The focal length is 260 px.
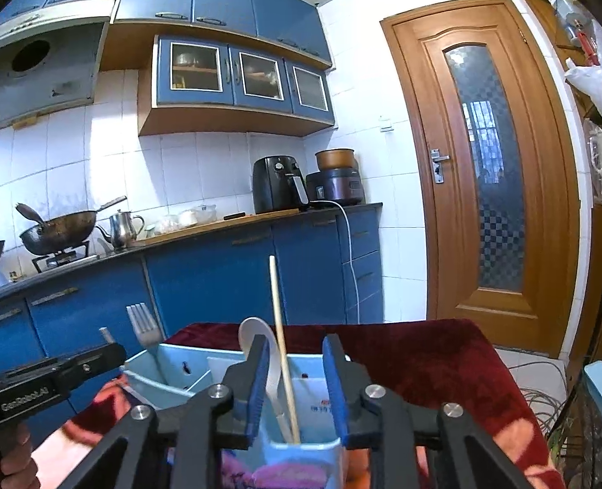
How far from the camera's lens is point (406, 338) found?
0.371m

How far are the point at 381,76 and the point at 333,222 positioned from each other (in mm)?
950

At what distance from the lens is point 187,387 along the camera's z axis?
0.714ft

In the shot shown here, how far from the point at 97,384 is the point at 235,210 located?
1095 mm

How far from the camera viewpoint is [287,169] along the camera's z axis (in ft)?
4.045

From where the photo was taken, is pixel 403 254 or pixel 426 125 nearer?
pixel 426 125

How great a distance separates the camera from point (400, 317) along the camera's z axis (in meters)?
1.501

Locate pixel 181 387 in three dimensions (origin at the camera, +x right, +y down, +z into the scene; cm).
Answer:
(-12.3, 14.3, 22.0)

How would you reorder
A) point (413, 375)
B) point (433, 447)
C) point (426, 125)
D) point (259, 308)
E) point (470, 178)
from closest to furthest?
point (433, 447) → point (413, 375) → point (259, 308) → point (470, 178) → point (426, 125)

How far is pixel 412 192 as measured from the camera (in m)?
1.318

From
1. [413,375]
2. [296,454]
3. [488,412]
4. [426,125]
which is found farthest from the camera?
[426,125]

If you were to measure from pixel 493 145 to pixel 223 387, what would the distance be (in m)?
1.405

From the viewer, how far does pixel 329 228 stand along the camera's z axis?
118.4 cm

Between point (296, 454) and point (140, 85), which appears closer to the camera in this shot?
point (296, 454)

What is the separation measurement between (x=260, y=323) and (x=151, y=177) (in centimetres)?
118.7

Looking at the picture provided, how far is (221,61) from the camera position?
97.9 centimetres

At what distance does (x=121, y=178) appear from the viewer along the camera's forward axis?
3.209 feet

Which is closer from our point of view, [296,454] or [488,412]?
[296,454]

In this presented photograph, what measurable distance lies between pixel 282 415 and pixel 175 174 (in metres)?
1.262

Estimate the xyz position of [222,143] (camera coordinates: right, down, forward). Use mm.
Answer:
(-429, -572, 1342)

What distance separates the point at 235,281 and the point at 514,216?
1.271 m

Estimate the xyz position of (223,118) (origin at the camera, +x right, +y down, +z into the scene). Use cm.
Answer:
(-37.1, -62.4, 114.3)

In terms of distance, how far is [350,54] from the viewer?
1341 millimetres
